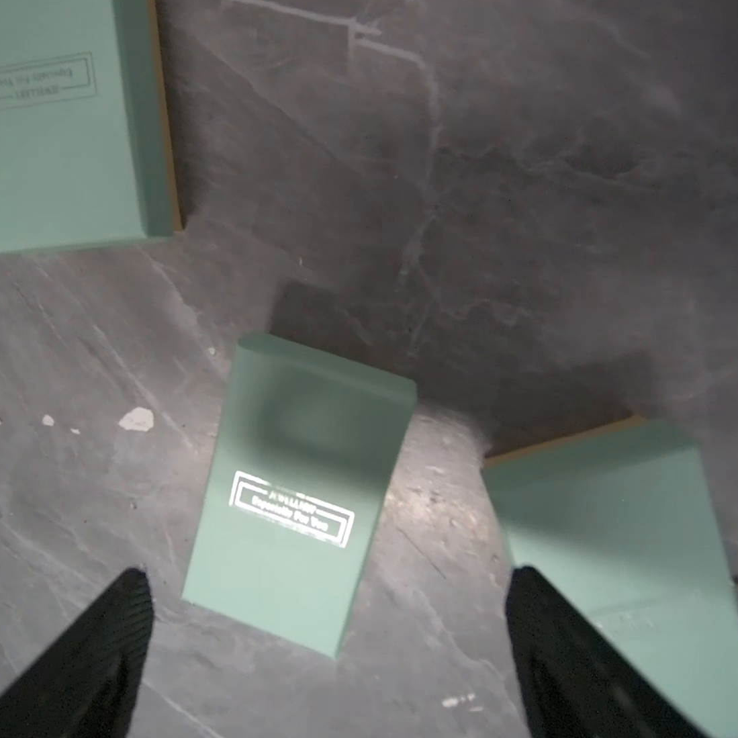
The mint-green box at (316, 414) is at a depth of 12.3 centimeters.
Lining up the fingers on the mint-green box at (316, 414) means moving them 0.0 centimeters to the left and 1.5 centimeters up.
